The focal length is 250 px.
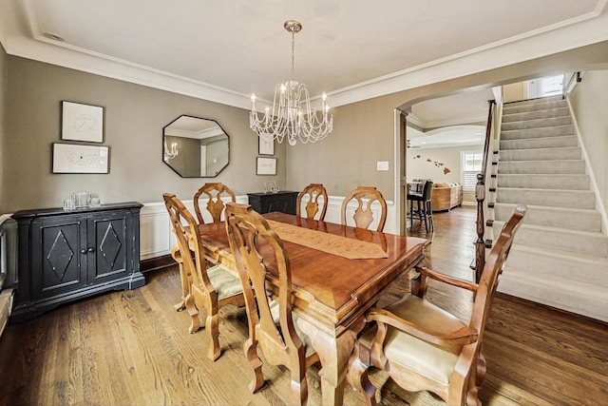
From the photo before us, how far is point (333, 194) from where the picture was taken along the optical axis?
4230mm

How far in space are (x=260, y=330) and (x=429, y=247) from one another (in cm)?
367

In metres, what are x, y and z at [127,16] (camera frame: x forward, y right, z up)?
(2.11, -1.46, 1.54)

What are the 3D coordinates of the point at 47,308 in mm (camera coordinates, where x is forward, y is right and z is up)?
(2230, -2242, -923)

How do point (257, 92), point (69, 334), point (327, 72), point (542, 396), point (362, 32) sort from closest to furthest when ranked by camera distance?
point (542, 396) < point (69, 334) < point (362, 32) < point (327, 72) < point (257, 92)

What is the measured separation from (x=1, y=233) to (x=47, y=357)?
1.13m

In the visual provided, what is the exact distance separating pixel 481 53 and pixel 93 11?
11.8 ft

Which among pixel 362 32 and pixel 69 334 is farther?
pixel 362 32

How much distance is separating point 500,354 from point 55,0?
409 cm

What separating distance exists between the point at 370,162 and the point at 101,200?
345 cm

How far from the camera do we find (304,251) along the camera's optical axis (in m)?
1.63

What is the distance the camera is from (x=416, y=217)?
6.83 metres

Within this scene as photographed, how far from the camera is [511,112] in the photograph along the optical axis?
16.4 ft

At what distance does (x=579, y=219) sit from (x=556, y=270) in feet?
2.52

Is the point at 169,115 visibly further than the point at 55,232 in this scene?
Yes

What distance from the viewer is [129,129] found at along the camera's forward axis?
10.1ft

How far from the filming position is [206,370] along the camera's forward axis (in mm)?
1586

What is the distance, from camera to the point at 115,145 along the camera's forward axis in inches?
117

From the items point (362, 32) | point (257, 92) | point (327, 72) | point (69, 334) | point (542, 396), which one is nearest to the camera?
point (542, 396)

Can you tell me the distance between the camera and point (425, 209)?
5352 millimetres

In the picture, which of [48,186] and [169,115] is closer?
[48,186]

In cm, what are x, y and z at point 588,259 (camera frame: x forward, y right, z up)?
(242, 271, -53)

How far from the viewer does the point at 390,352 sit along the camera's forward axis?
1147 millimetres
